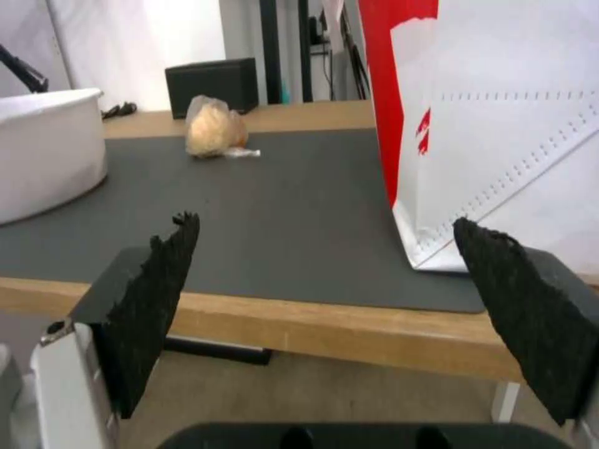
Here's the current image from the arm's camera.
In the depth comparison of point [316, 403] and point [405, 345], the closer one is point [405, 345].
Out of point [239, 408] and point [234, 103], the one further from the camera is point [239, 408].
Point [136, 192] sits forty-two centimetres from the camera.
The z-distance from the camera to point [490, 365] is twenty centimetres.
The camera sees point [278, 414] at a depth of one hundred six centimetres.
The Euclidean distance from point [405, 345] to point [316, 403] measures ninety-five centimetres.
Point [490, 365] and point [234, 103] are seventy centimetres apart.
